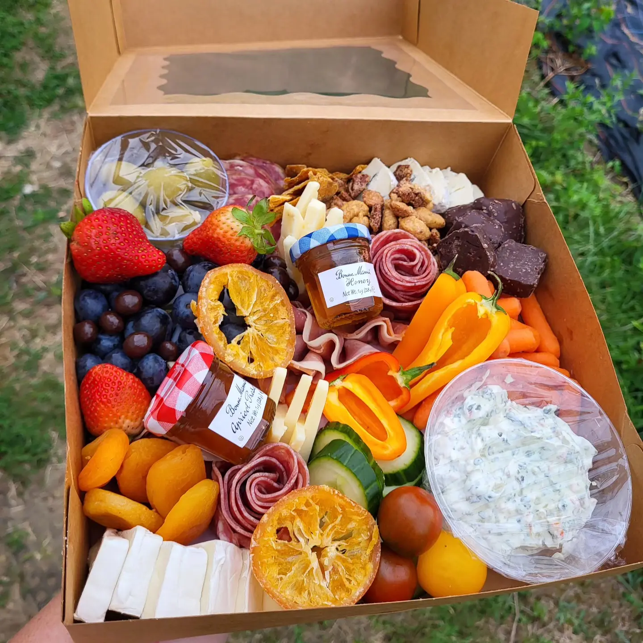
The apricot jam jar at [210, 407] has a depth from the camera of 0.337 m.
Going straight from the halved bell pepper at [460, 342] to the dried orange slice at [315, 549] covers 0.129 m.
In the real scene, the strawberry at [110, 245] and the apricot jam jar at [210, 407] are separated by 0.095 m, point to point.
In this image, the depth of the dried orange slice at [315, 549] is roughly 0.336 m.
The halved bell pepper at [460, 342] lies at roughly 0.400 m from the camera.
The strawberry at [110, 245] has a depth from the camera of 0.372 m.
